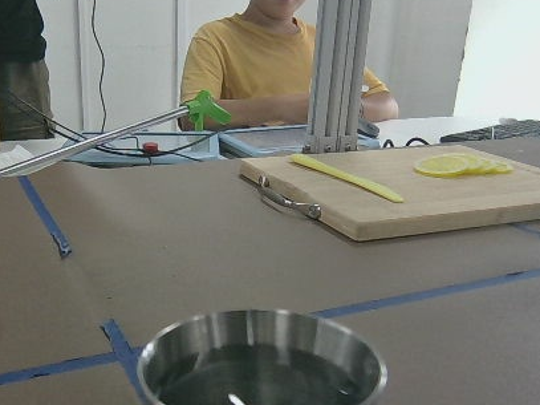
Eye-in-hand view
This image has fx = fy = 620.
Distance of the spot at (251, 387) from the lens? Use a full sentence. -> The spot at (251, 387) is at a depth of 18.2 cm.
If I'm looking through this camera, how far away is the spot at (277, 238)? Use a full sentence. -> The z-distance from the camera to the spot at (277, 238) is 52.8 cm.
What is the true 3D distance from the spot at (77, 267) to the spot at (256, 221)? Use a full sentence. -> The straight-line distance between the spot at (77, 267) and the spot at (256, 221) is 18.1 cm.
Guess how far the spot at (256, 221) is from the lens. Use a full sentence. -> In this image, the depth of the spot at (256, 221) is roughly 56.7 cm.
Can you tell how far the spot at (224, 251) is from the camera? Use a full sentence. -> The camera sees the spot at (224, 251) at a depth of 49.1 cm.
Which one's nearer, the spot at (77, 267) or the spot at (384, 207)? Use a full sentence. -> Checking the spot at (77, 267) against the spot at (384, 207), the one with less depth is the spot at (77, 267).
